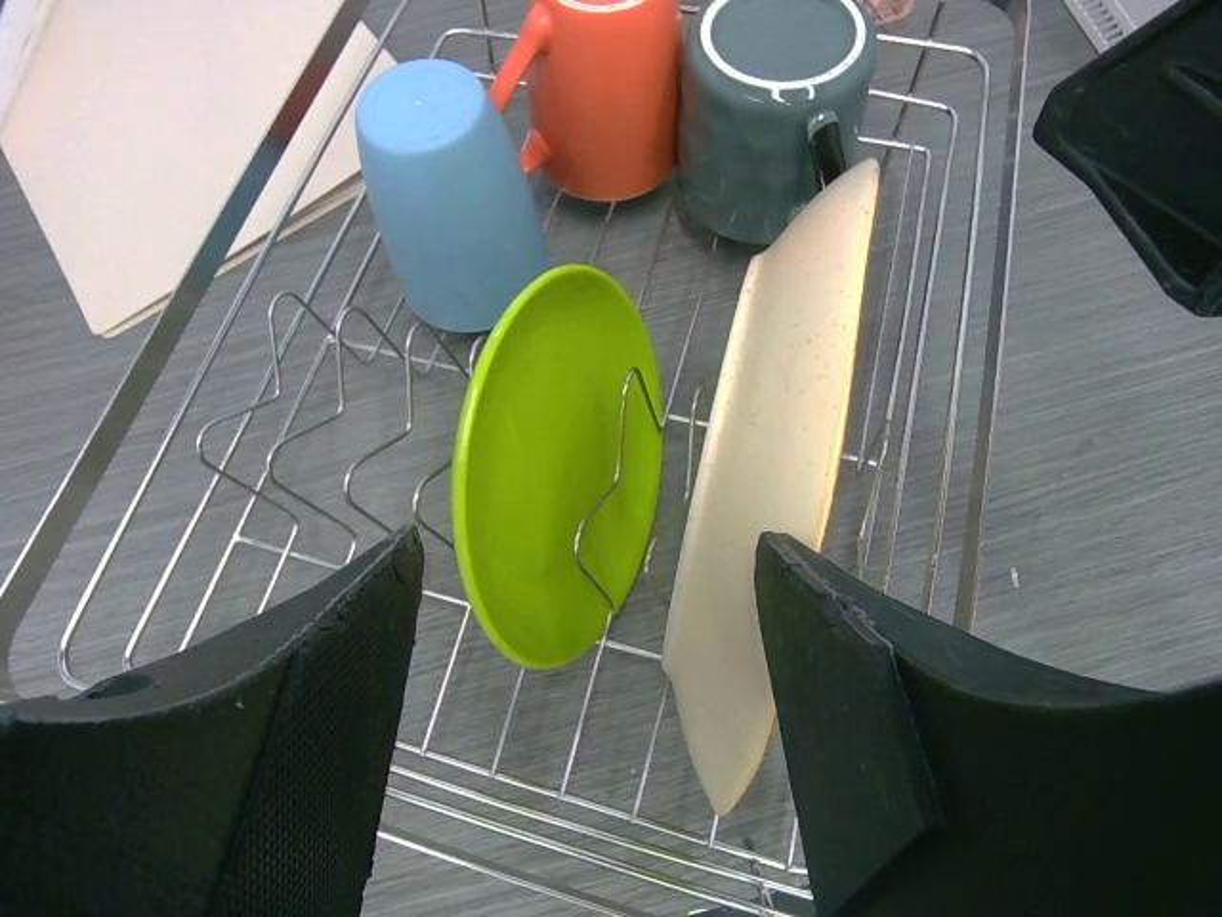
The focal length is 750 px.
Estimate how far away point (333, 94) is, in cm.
45.9
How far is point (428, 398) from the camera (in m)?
0.391
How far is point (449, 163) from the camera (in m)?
0.288
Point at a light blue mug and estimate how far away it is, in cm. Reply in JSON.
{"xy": [455, 214], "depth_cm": 30.5}
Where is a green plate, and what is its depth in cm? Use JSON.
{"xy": [537, 447], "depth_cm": 25.8}
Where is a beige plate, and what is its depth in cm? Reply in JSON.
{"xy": [774, 440], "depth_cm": 16.8}
